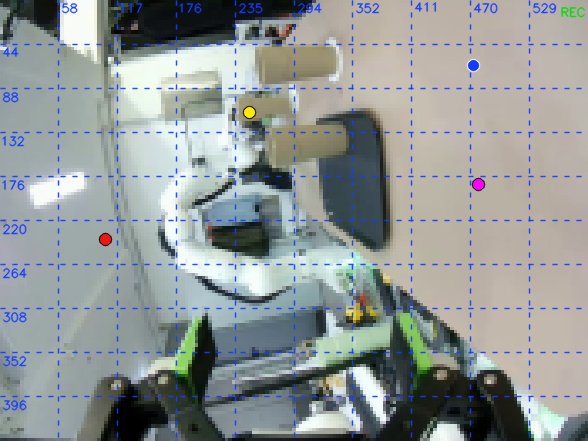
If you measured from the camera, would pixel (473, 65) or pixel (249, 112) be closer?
pixel (473, 65)
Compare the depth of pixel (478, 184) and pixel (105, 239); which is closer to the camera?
pixel (478, 184)
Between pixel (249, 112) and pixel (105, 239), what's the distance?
3.12 meters
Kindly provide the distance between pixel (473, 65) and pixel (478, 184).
0.13 meters
